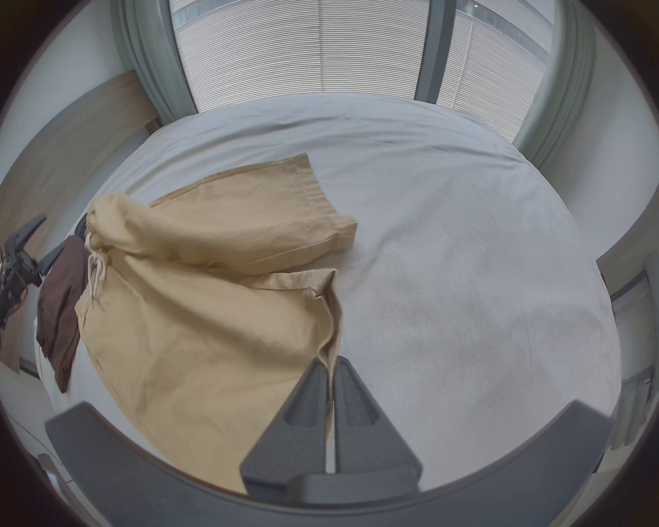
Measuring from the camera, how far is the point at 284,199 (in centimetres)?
23.9

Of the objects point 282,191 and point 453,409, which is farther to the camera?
point 282,191

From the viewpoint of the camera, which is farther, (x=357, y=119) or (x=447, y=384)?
(x=357, y=119)

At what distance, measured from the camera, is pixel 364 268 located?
0.601ft

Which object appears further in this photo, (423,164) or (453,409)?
(423,164)

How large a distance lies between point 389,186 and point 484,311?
0.700 ft

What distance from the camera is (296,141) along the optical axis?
1.086ft

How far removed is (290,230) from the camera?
15.3 centimetres

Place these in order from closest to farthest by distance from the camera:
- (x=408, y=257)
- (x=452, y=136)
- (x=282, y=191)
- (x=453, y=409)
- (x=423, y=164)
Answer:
(x=453, y=409) < (x=408, y=257) < (x=282, y=191) < (x=423, y=164) < (x=452, y=136)

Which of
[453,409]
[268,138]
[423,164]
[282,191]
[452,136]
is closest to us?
[453,409]

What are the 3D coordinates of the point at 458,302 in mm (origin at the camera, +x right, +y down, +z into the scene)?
(137, 40, 160)

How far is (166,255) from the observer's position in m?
0.144

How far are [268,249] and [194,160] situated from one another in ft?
1.343

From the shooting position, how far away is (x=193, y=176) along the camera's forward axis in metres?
0.294

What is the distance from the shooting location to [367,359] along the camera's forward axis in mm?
141

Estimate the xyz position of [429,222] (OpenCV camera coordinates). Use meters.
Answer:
(0.134, -0.056, 0.216)

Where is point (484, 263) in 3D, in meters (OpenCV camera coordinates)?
(0.198, -0.001, 0.183)

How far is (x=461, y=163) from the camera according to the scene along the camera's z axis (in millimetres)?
310

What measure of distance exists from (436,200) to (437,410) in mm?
269

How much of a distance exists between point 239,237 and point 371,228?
146 millimetres

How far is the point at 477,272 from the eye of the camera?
0.176m

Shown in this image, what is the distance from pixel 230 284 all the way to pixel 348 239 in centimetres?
11.8

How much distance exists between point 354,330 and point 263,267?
0.098 m
